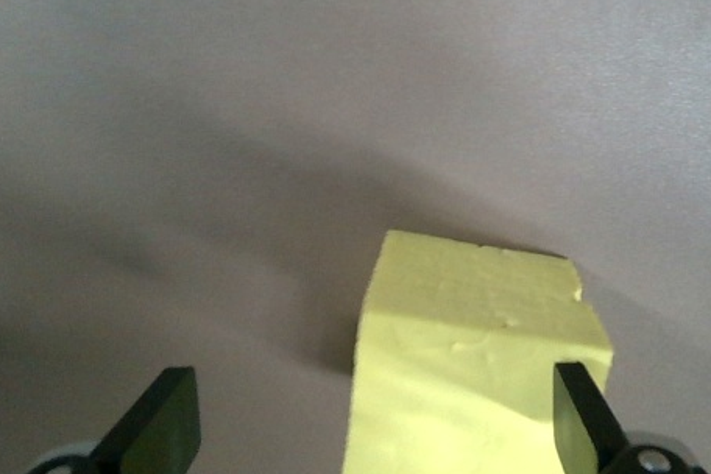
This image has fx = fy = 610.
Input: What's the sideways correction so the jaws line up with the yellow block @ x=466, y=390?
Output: Something like 0.023 metres to the right.
